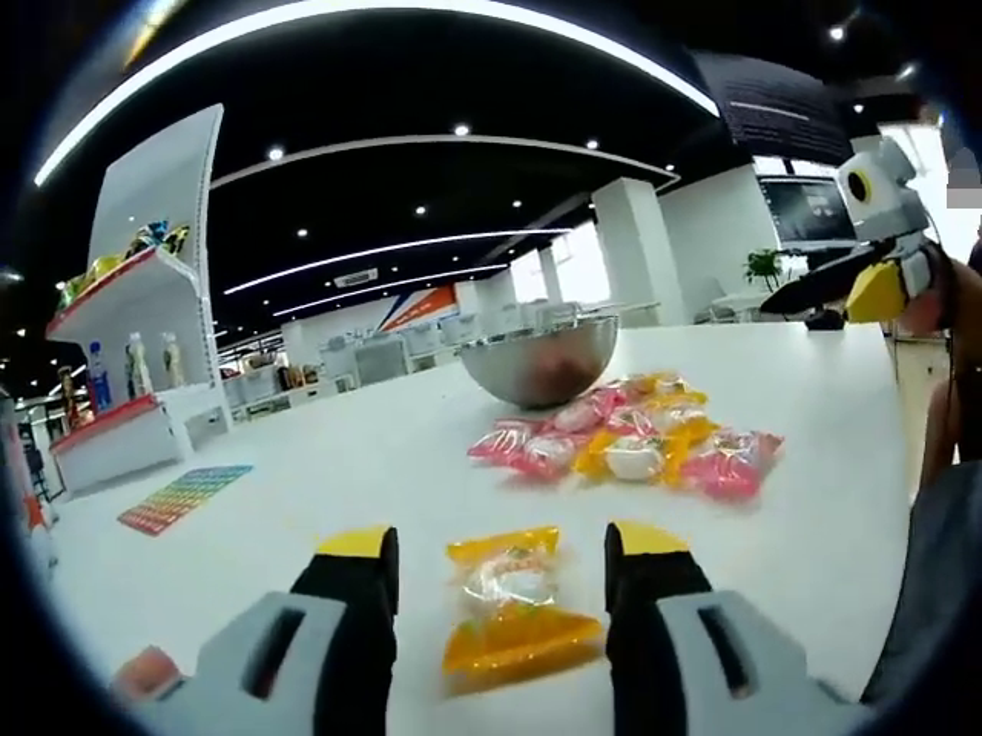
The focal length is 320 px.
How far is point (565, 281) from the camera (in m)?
5.779
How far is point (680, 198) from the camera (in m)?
4.105
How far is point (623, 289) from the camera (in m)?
4.277
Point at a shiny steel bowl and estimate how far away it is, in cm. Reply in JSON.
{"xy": [533, 368], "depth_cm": 31.3}
